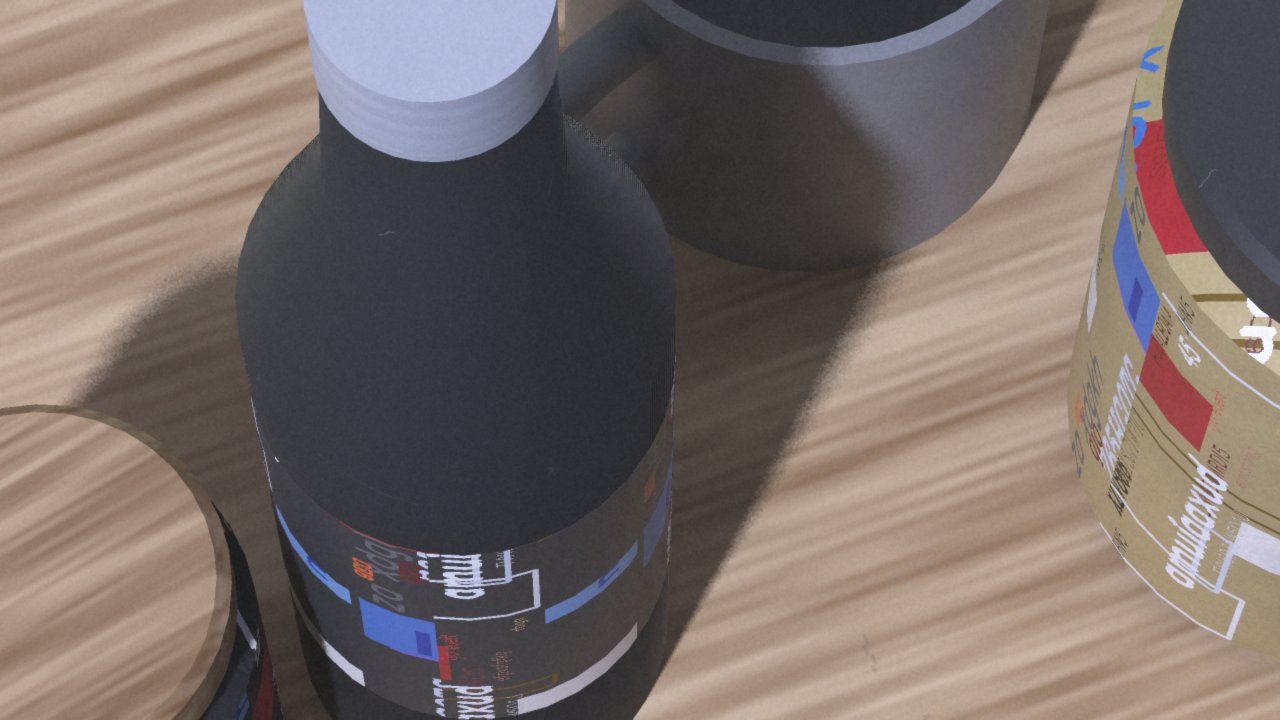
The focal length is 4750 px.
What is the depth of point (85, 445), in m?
0.678
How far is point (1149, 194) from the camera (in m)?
0.677
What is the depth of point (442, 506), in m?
0.639
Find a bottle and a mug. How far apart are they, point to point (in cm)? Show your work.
Bottle: at (463, 376), depth: about 61.7 cm
Mug: at (805, 116), depth: about 74.0 cm
Gap in the image plane: about 6.3 cm
Depth gap = 74.0 - 61.7 = 12.3 cm
Straight-line distance = sqrt(gap in the image plane^2 + depth gap^2) = sqrt(6.3^2 + 12.3^2) = 13.8 cm
